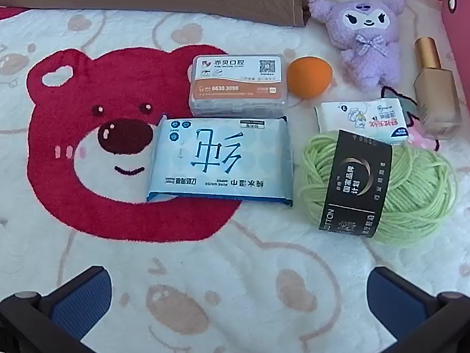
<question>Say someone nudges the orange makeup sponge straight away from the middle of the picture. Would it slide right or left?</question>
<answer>right</answer>
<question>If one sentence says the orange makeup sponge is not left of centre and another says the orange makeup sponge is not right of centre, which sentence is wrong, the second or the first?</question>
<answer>the second</answer>
